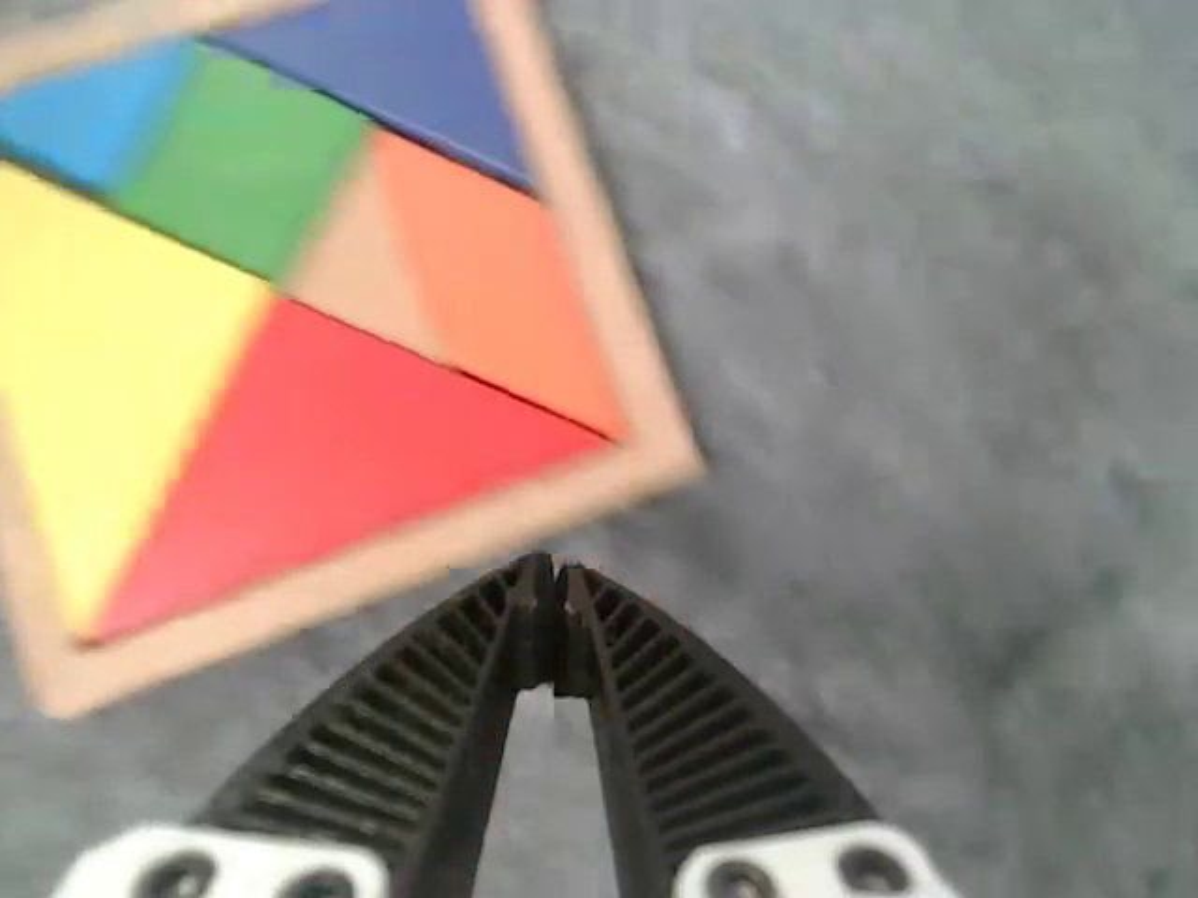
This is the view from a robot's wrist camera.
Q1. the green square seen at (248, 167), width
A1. approximately 32 mm

